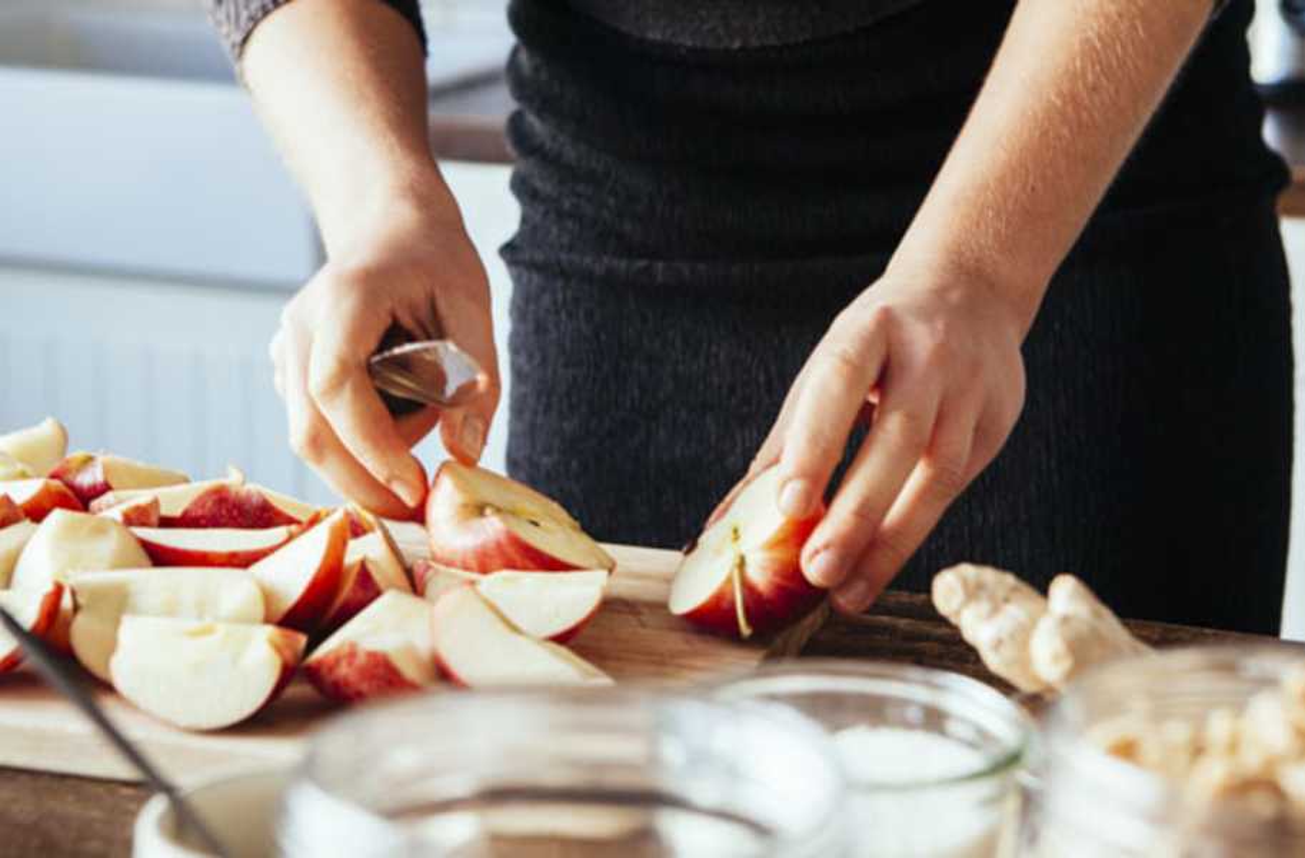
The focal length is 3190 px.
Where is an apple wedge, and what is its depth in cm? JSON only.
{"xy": [155, 602], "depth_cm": 131.8}
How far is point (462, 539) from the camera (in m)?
1.393
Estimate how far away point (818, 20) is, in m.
1.660
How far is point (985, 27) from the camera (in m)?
1.661
